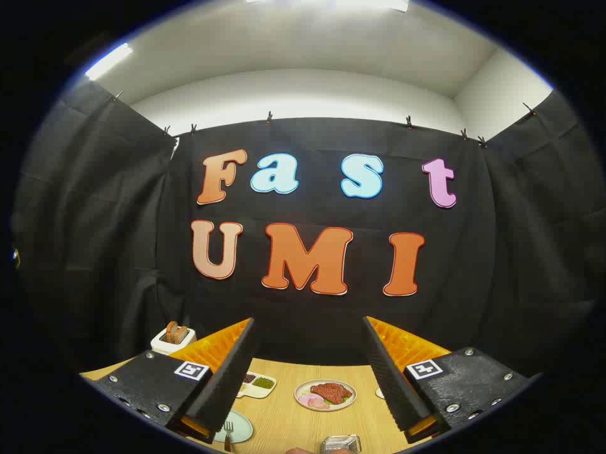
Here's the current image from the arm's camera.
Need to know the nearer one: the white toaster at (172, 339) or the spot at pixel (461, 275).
the white toaster at (172, 339)
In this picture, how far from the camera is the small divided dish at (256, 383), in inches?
20.1 inches
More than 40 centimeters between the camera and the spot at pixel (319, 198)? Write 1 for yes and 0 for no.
1
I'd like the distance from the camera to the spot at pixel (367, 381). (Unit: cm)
53.8 centimeters
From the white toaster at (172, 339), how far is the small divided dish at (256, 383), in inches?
13.5 inches
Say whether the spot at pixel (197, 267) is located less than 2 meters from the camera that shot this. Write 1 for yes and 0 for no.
1
